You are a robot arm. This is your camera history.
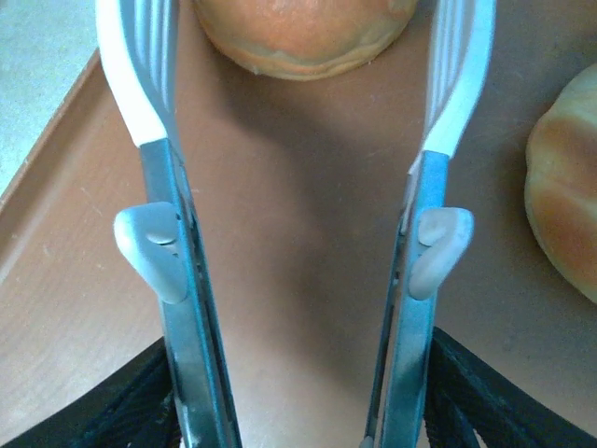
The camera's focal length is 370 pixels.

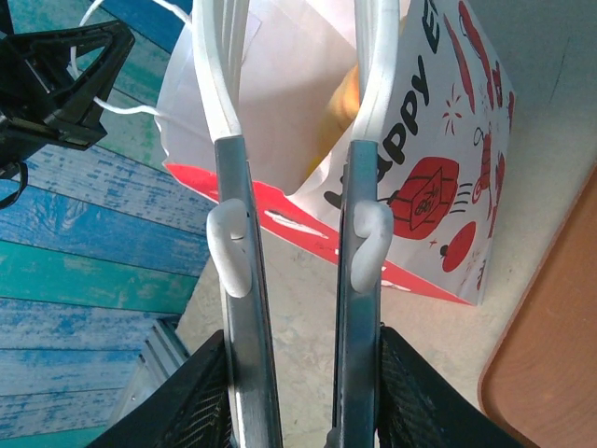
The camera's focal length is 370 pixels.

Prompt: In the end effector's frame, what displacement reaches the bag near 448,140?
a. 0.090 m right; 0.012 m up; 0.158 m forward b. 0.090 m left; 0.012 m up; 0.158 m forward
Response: a

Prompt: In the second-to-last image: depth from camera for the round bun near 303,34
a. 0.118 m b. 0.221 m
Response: a

